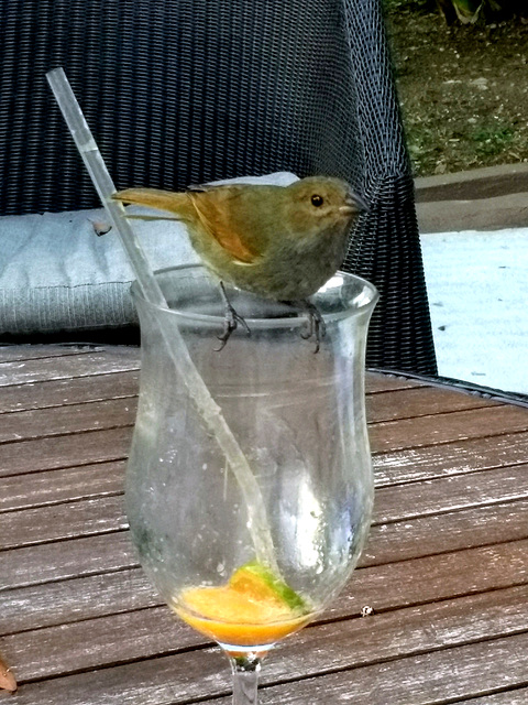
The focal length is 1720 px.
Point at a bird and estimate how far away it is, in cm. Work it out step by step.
Location: (264, 236)
Opposite edges: (112, 196), (345, 251)
Span in pixels = √((345 - 112)² + (251 - 196)²) = 239 px
Real span ≈ 9.7 cm
Depth = focal length × real span / span in pixels = 1720 × 9.7 / 239 = 69.8 cm
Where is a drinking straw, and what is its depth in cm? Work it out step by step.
Location: (156, 301)
Opposite edges: (51, 72), (275, 570)
Span in pixels = √((275 - 51)² + (570 - 72)²) = 546 px
Real span ≈ 16.9 cm
Depth = focal length × real span / span in pixels = 1720 × 16.9 / 546 = 53.2 cm
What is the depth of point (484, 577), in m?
0.680
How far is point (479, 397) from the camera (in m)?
0.853
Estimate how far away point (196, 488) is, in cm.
52.4
